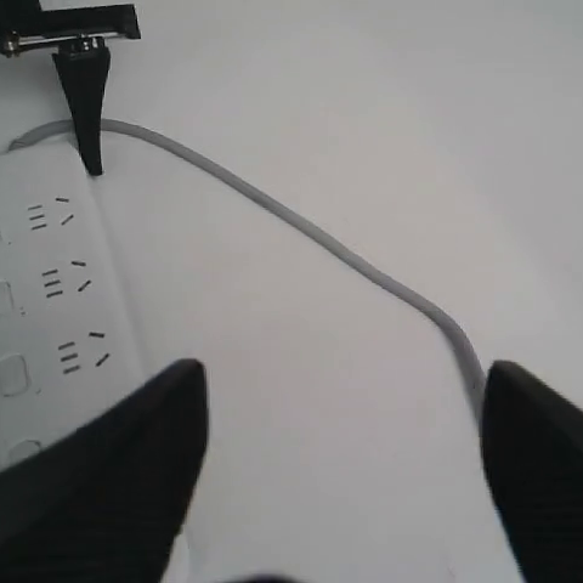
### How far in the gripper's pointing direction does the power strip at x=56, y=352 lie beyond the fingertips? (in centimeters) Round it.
Approximately 16 cm.

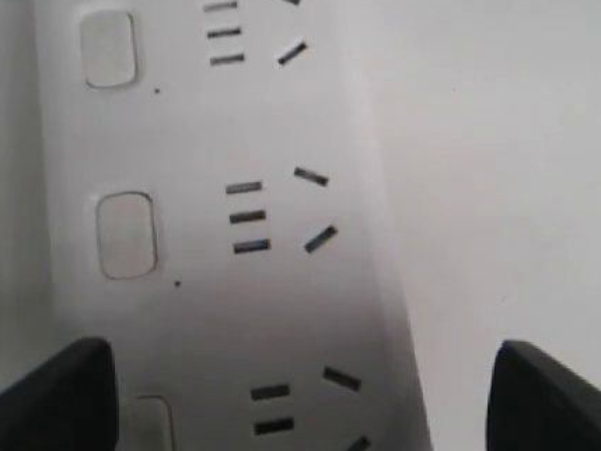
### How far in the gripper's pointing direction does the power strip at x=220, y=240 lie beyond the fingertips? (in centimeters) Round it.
Approximately 3 cm.

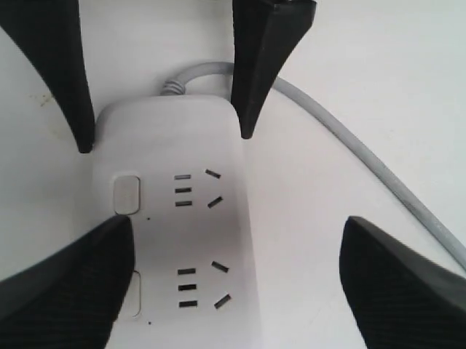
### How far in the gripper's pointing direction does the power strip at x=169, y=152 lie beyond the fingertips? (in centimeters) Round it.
Approximately 6 cm.

